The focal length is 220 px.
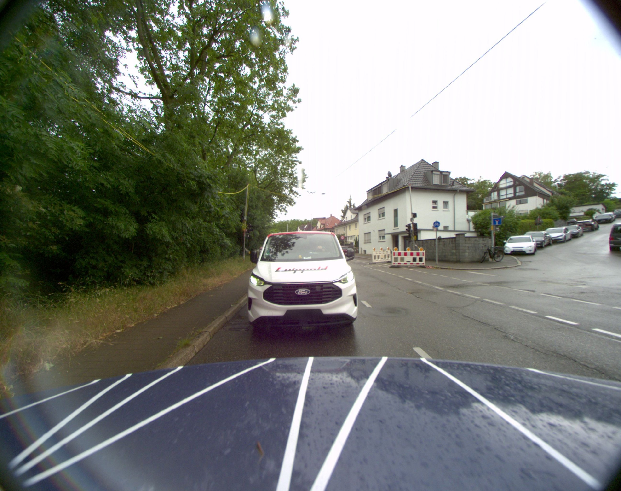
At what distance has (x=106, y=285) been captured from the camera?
228 inches

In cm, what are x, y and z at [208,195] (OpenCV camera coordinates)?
(-269, -137, 569)

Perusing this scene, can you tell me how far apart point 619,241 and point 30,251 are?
29317mm

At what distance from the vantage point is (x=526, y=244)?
17.3m

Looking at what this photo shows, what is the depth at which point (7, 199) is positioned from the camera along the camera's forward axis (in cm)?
311

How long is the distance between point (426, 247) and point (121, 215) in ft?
61.2

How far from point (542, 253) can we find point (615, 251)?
4083mm

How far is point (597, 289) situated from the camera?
7072 millimetres

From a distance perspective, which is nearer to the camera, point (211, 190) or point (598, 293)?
point (211, 190)

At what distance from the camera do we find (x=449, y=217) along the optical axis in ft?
81.5

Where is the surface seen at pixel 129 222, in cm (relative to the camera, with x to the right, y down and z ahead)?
(-452, -63, 540)

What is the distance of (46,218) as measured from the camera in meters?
3.65

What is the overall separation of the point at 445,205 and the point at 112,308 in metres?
29.0

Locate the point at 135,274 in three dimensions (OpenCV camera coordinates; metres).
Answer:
(-5.17, 0.77, 6.40)

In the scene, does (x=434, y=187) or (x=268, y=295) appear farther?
(x=434, y=187)

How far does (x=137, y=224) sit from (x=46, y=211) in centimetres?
260

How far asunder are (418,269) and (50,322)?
15.5m

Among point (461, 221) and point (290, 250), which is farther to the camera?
point (461, 221)

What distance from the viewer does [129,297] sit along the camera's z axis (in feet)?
19.8

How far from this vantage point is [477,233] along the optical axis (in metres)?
21.6

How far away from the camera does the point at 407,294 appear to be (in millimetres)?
7397

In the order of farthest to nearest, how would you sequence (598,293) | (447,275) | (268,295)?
(447,275), (598,293), (268,295)

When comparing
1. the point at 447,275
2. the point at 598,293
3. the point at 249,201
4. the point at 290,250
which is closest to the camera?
the point at 290,250
